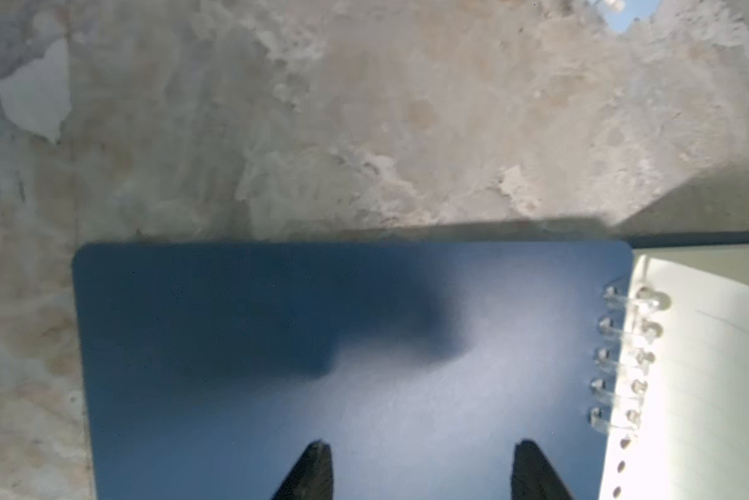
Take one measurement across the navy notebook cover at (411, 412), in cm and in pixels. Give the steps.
Physical size ≈ 14.8 cm
Edges: (88, 414), (587, 412)
Apparent size = √((587 - 88)² + (414 - 412)²) = 499 px
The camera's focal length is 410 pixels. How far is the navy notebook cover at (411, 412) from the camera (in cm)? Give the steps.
Depth = focal length × physical size / apparent size = 410 × 14.8 / 499 = 12.2 cm
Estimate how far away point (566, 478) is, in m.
0.14
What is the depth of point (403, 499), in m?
0.13
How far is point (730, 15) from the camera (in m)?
0.12
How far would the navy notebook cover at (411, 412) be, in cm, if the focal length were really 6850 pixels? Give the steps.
Depth = focal length × physical size / apparent size = 6850 × 14.8 / 499 = 203.2 cm
